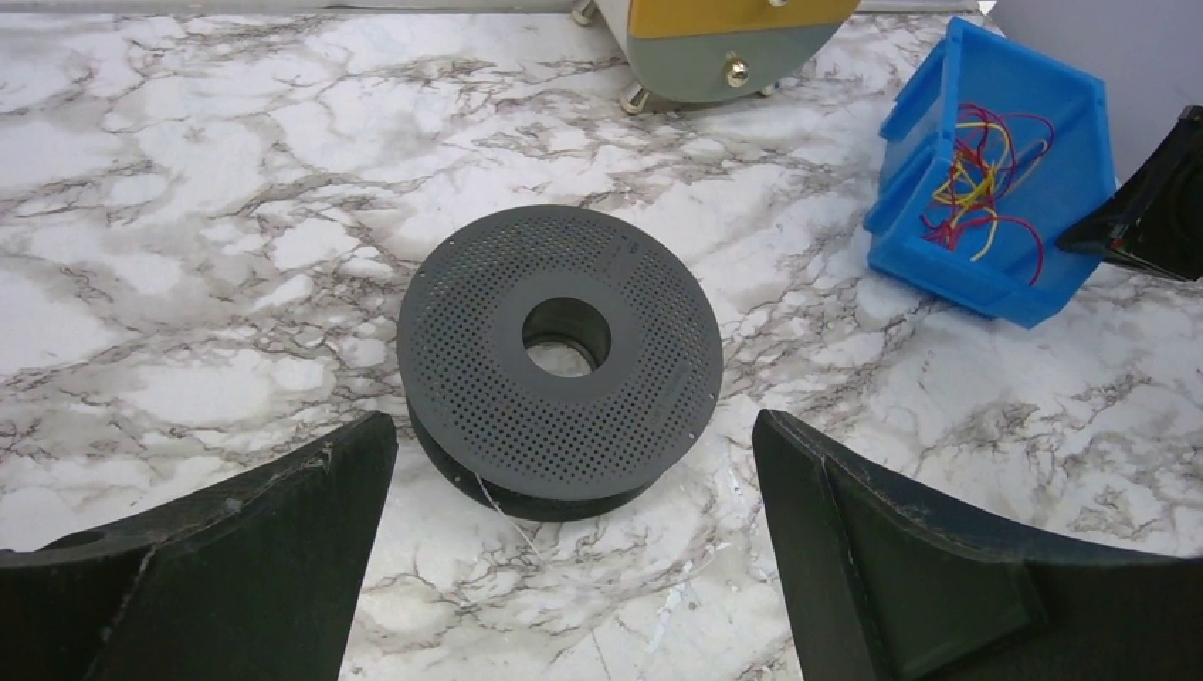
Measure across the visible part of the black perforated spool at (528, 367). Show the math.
Real span ≈ 19.4 cm
Edge pixels: (406, 394), (716, 326)
Apparent span = √((716 - 406)² + (394 - 326)²) = 317 px
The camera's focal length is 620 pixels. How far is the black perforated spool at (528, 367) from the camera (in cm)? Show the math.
Depth = focal length · real span / apparent span = 620 · 19.4 / 317 = 37.9 cm
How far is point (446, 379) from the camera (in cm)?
34.6
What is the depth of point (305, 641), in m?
0.103
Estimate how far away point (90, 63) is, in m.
0.470
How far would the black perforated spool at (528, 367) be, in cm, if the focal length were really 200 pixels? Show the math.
Depth = focal length · real span / apparent span = 200 · 19.4 / 317 = 12.2 cm
